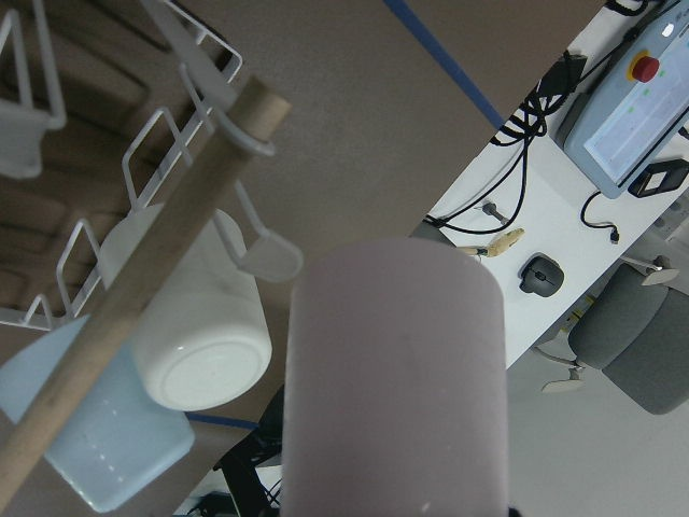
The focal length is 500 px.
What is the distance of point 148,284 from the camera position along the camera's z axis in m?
0.156

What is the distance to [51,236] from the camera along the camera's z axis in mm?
315

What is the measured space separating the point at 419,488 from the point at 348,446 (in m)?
0.020

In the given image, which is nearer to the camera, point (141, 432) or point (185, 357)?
point (185, 357)

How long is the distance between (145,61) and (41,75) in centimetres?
5.3

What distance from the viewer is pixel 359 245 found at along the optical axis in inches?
6.02

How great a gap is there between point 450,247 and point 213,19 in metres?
0.214

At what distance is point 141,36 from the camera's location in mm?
267

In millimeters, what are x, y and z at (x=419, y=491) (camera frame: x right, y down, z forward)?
(18, 57, 121)

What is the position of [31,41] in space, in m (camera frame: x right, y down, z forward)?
(-0.156, -0.107, 0.246)

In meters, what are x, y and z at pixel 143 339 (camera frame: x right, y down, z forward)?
(-0.084, 0.035, 0.208)

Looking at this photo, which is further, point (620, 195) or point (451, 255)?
point (620, 195)

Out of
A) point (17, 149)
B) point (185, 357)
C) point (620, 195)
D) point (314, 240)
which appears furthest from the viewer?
point (620, 195)

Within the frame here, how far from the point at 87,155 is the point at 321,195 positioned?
17.1cm

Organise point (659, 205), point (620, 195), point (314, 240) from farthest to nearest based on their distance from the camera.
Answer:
point (659, 205)
point (620, 195)
point (314, 240)

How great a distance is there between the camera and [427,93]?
0.388 metres

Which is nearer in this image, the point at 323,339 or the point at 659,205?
the point at 323,339

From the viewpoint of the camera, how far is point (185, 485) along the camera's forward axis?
0.567 metres

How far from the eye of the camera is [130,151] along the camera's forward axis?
0.975ft

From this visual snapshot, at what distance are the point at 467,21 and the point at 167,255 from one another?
309mm

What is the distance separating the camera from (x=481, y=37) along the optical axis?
14.92 inches

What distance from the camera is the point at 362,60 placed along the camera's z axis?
1.128 ft

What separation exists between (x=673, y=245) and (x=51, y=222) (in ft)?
7.553
